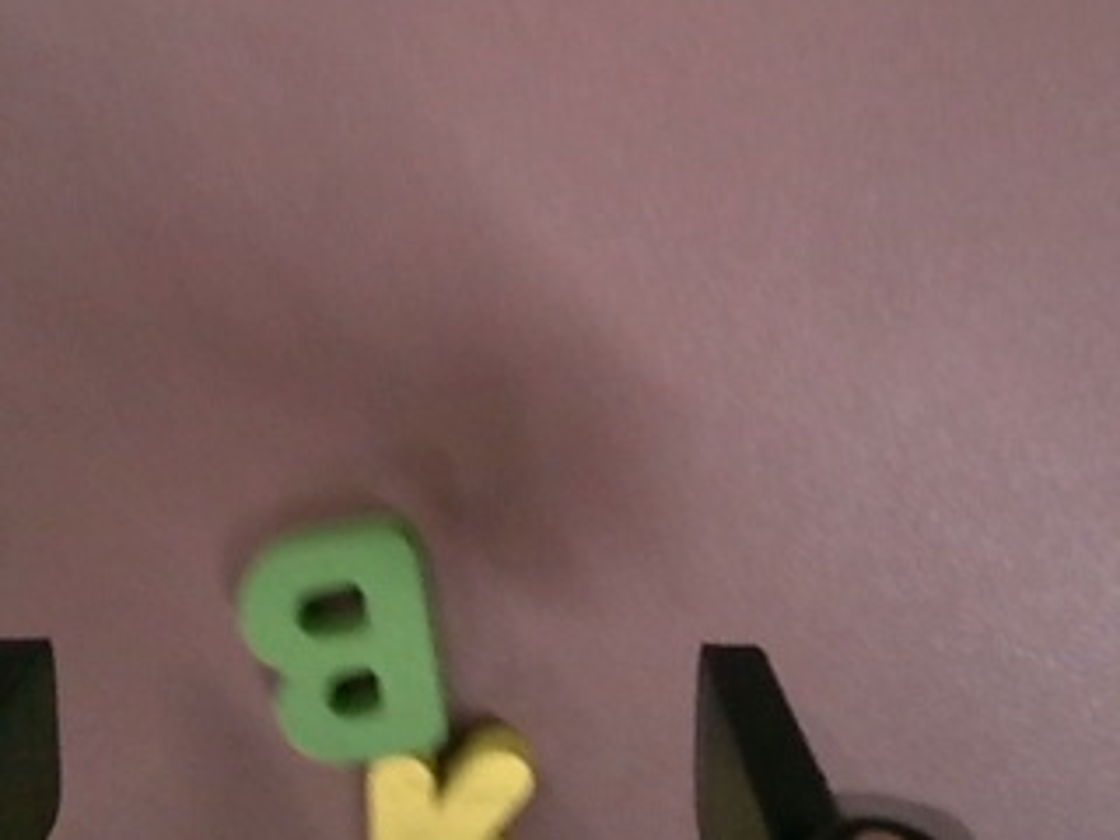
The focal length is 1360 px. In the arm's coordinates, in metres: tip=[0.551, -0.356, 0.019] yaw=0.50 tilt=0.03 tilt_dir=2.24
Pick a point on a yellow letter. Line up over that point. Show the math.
Yellow letter: at (435, 827)
Where the gripper would land: (383, 685)
Error right in the image: about 0.006 m
Error up in the image: about -0.020 m
Image right, in the arm's axes = (cos(yaw), sin(yaw)) = (cos(0.50), sin(0.50)) = (0.878, 0.479)
Image up, in the arm's axes = (-sin(yaw), cos(yaw)) = (-0.479, 0.878)
Move = error right * image right + error up * image up = 0.006 * (0.878, 0.479) + (-0.020) * (-0.479, 0.878) = (0.015, -0.015) m
Target = tip + move = (0.551, -0.356) + (0.015, -0.015) = (0.566, -0.371) m
Distance to move = sqrt(0.015^2 + (-0.015)^2) = 0.021 m
Lined up before moving (within 0.02 m)? 0.021 >= 0.02, so no
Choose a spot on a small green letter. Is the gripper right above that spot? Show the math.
Small green letter: at (334, 607)
Where the gripper would land: (383, 685)
Error right in the image: about -0.008 m
Error up in the image: about 0.009 m
Image right, in the arm's axes = (cos(yaw), sin(yaw)) = (cos(0.50), sin(0.50)) = (0.878, 0.479)
Image up, in the arm's axes = (-sin(yaw), cos(yaw)) = (-0.479, 0.878)
Move = error right * image right + error up * image up = -0.008 * (0.878, 0.479) + 0.009 * (-0.479, 0.878) = (-0.011, 0.004) m
Target = tip + move = (0.551, -0.356) + (-0.011, 0.004) = (0.540, -0.352) m
Distance to move = sqrt((-0.011)^2 + 0.004^2) = 0.012 m
Lined up (within 0.02 m)? 0.012 < 0.02, so yes
